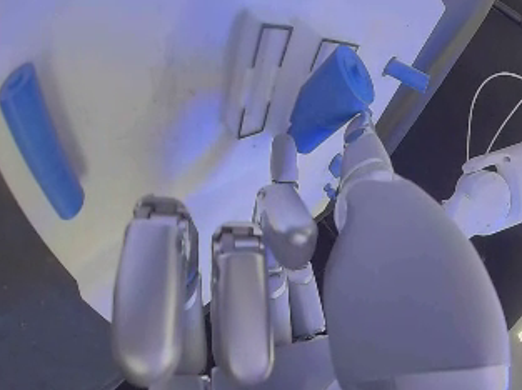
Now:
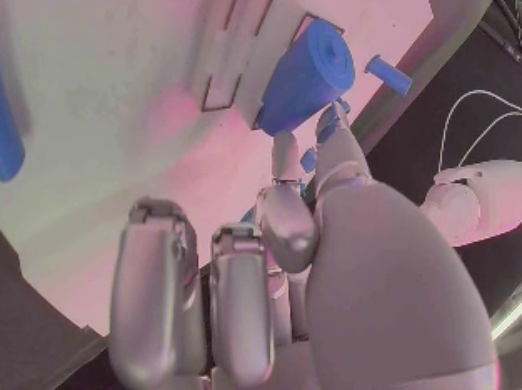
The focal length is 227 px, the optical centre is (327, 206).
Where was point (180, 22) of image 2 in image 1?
[213, 67]
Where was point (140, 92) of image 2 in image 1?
[183, 131]
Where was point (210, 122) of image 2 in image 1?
[246, 146]
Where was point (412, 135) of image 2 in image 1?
[438, 127]
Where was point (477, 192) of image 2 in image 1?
[507, 177]
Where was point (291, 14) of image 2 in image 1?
[309, 42]
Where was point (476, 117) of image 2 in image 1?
[500, 100]
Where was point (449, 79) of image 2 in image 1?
[469, 65]
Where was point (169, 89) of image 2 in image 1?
[208, 124]
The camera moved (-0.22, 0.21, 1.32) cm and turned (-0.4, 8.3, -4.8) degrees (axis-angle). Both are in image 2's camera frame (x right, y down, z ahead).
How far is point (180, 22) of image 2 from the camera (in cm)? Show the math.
Match in image 1: (213, 67)
Lens distortion: too large to triangulate
Depth: about 6.8 cm
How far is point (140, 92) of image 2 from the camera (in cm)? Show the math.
Match in image 1: (183, 131)
Lens distortion: too large to triangulate
Depth: about 7.4 cm
